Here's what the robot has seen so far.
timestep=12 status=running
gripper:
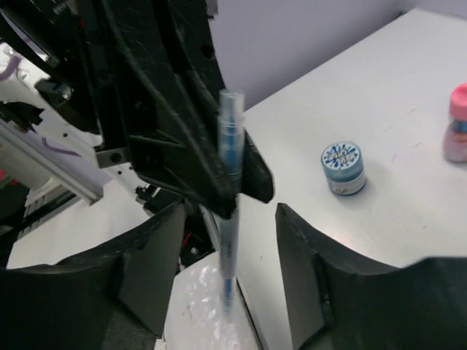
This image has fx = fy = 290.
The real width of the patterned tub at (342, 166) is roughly 2.4 inches.
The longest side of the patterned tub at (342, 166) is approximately 3.5 inches.
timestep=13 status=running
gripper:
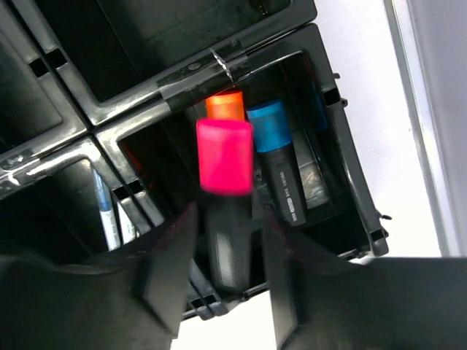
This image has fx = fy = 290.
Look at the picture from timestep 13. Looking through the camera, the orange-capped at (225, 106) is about 7.4 inches away.
